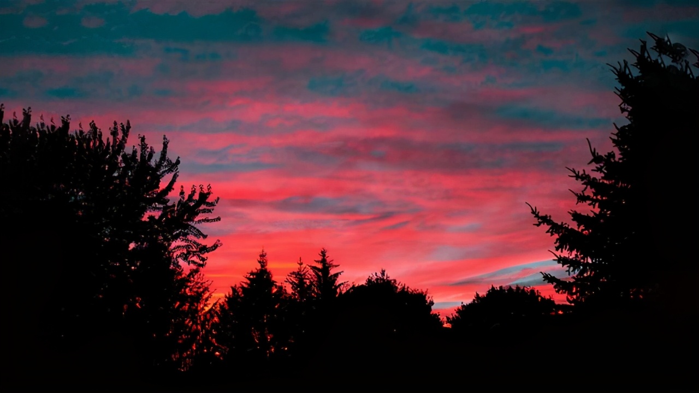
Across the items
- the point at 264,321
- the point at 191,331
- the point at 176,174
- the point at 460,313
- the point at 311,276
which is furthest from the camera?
the point at 460,313

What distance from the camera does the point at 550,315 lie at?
50.8 ft

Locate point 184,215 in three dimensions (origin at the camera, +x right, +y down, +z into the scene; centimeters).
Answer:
(-942, 111, 2784)

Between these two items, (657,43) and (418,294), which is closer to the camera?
(657,43)

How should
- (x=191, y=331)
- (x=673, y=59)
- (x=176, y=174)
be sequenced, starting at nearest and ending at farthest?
(x=673, y=59) → (x=176, y=174) → (x=191, y=331)

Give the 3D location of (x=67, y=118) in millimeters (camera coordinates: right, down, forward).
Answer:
(-14746, -4068, 25531)

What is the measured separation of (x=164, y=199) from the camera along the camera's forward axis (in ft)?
90.1

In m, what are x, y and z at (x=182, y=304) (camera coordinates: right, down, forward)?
(-13.07, 8.46, 38.12)

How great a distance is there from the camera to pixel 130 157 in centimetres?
2658

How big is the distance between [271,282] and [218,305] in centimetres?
914

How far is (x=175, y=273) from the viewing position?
1469 inches

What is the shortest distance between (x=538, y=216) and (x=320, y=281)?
37.0m

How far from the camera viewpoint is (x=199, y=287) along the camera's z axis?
140 ft

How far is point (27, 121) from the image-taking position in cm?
2253

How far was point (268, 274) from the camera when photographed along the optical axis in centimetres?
5034

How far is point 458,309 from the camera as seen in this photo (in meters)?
78.2

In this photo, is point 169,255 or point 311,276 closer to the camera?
point 169,255

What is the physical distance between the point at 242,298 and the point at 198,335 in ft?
27.5

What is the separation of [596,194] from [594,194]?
0.30 feet

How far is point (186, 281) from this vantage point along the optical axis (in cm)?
3769

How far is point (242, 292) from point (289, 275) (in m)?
7.83

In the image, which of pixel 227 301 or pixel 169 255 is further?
pixel 227 301

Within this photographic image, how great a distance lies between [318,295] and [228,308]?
10481 millimetres
